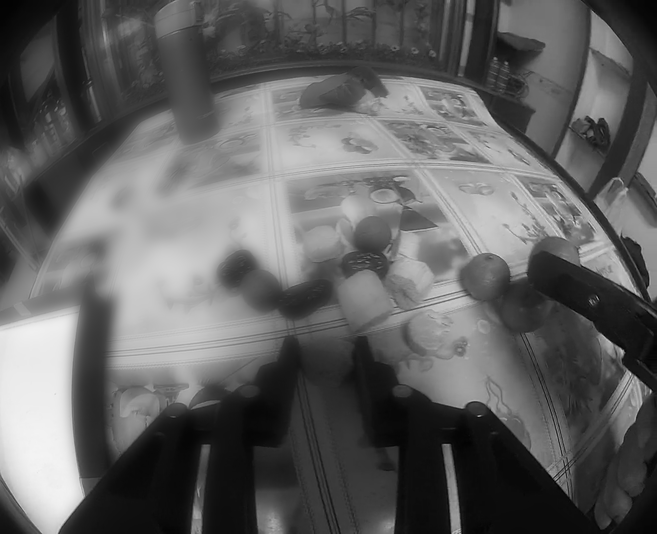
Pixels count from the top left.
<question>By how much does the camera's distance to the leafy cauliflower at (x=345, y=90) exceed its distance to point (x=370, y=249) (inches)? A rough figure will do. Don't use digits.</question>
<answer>Six inches</answer>
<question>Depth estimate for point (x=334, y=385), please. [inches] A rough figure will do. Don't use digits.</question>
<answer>Four inches</answer>
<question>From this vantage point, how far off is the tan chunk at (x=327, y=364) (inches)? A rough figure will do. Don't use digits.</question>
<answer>Four inches</answer>
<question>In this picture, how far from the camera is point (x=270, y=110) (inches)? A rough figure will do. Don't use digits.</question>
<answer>Thirteen inches</answer>
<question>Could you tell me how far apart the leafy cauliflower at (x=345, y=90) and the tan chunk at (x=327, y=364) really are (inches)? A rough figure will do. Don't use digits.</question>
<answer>Fifteen inches</answer>
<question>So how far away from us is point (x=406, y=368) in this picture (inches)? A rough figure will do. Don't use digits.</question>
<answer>Five inches</answer>
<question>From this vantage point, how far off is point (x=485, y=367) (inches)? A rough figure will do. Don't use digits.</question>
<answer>Five inches</answer>
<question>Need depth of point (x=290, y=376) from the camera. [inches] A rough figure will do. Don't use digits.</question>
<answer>Four inches</answer>
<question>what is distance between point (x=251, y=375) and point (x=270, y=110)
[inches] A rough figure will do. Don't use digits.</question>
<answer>Fifteen inches</answer>
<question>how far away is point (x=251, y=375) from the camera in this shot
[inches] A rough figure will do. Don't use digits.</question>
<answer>Five inches</answer>
